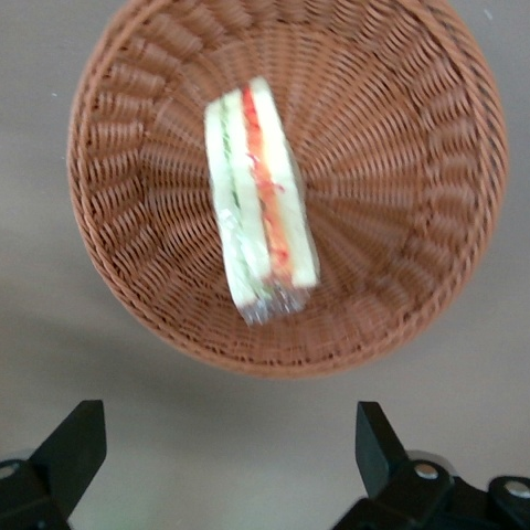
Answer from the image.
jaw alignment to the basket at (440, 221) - Right: 14 centimeters, up: 6 centimeters.
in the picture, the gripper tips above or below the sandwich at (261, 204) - Below.
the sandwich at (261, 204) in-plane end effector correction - Right: 1 centimeter, up: 8 centimeters.
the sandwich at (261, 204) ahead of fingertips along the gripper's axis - 10 centimeters.
